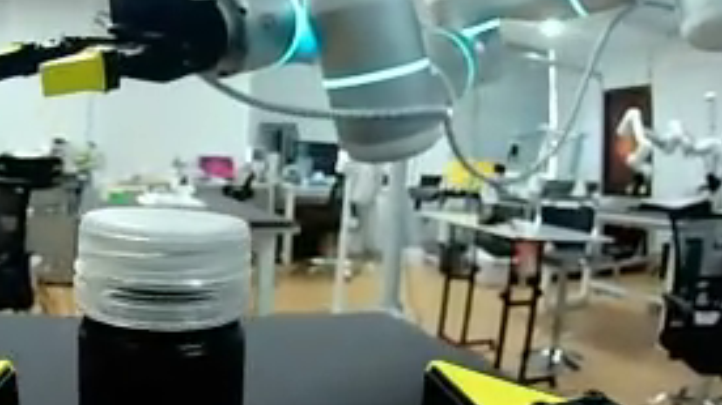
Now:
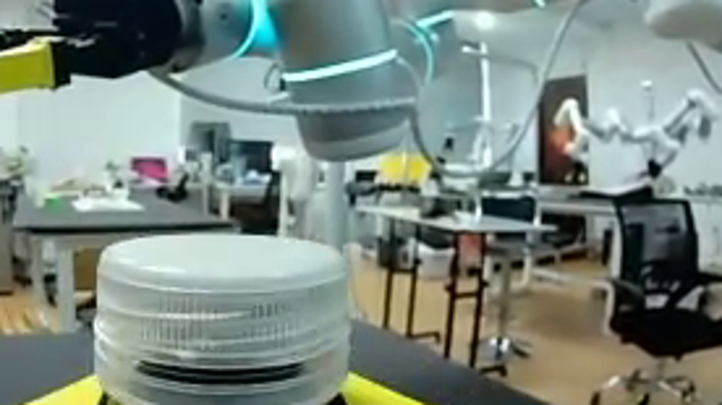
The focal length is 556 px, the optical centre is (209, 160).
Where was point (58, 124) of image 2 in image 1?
[127, 120]
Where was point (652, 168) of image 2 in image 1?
[711, 182]
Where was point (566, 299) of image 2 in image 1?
[623, 312]
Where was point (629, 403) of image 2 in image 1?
out of view
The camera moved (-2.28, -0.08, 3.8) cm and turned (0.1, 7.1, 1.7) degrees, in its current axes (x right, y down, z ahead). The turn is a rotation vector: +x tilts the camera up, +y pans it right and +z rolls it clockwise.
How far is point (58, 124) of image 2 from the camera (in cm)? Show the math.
In image 1: (127, 120)
Lens distortion: small
Without the rotation = (127, 120) rotated by (-0.1, -7.1, -1.7) degrees = (54, 123)
Parallax in x = 54 - 58 = -4 px, too small to triangulate
Depth: about 372.3 cm
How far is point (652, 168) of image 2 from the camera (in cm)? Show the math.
In image 1: (711, 182)
Lens distortion: too large to triangulate
Depth: about 333.0 cm
